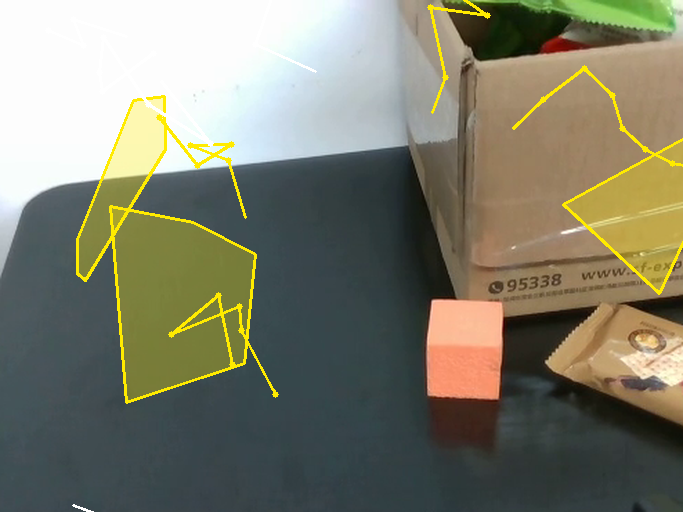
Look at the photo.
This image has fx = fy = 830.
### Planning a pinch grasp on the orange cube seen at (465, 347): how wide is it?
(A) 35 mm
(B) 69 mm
A

